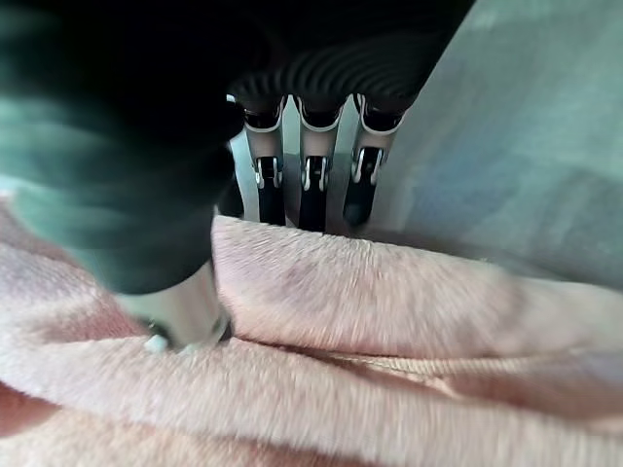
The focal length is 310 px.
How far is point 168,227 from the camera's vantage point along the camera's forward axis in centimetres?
6.5

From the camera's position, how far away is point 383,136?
124mm

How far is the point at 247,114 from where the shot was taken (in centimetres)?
13.8

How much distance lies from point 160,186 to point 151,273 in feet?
0.077

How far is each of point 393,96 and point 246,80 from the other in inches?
1.75

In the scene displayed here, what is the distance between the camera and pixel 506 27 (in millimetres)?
142

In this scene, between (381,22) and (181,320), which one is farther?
(181,320)

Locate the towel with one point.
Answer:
[389,301]

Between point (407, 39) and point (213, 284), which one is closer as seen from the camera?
point (407, 39)

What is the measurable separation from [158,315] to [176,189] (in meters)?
0.039

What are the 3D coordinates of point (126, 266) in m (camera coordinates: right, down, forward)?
(-0.037, 0.004, 0.068)

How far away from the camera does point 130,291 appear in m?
0.074

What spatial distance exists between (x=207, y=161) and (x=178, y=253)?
0.022 metres

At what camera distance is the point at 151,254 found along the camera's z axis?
6.7 centimetres

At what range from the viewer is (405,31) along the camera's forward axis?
0.068m

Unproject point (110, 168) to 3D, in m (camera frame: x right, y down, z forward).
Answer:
(-0.031, -0.013, 0.052)

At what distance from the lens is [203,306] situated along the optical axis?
0.294 ft
